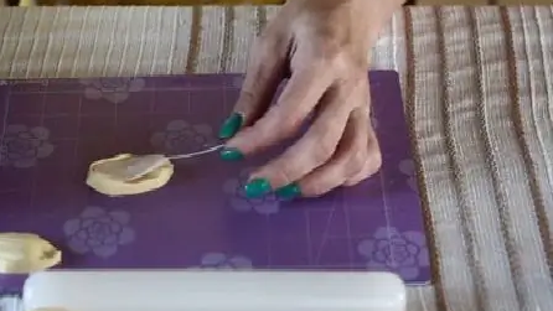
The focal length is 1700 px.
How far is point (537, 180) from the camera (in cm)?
114.2
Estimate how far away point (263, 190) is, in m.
1.112
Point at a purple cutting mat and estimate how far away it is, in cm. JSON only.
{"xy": [187, 205], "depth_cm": 111.3}
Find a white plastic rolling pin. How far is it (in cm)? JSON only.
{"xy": [221, 296], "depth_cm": 103.3}
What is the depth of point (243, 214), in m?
1.105
